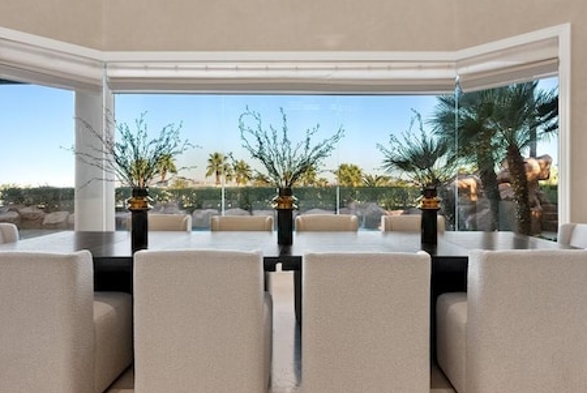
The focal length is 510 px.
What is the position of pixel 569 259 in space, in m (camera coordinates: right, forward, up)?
(1.14, 2.13, -0.26)

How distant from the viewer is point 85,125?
19.7 ft

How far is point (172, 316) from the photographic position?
2134 millimetres

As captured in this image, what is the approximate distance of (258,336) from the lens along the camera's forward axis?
2176mm

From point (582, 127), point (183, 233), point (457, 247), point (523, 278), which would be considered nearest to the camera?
point (523, 278)

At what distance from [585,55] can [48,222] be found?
5834mm

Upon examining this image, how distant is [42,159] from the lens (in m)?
5.69

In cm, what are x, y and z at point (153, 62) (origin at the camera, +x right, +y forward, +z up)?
(-165, 600, 158)

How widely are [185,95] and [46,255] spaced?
4.32m

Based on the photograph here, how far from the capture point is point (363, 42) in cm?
601

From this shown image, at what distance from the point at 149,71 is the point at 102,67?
1.79 ft

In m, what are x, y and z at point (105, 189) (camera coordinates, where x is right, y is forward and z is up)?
(-2.28, 6.18, 0.08)

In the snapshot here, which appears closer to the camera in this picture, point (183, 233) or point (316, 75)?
point (183, 233)

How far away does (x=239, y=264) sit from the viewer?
2123 millimetres

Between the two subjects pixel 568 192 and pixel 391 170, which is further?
pixel 391 170

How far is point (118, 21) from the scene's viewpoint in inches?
235

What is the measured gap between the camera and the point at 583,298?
2137mm

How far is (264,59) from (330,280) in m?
4.35

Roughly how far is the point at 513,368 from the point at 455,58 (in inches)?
179

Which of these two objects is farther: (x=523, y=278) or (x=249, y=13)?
(x=249, y=13)

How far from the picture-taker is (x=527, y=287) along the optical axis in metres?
2.13

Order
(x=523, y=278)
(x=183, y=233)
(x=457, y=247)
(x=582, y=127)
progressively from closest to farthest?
(x=523, y=278), (x=457, y=247), (x=183, y=233), (x=582, y=127)

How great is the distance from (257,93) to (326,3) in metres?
1.33
